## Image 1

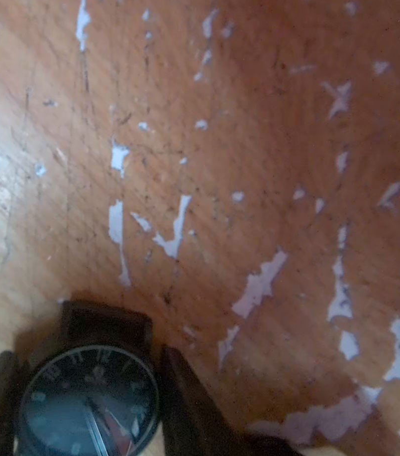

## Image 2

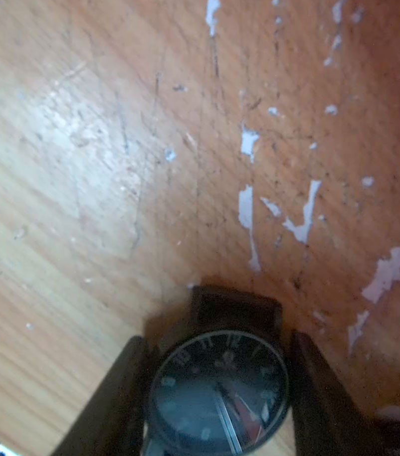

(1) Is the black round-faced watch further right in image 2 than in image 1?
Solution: yes
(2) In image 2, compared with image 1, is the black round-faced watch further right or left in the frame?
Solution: right
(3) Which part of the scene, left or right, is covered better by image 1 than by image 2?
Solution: right
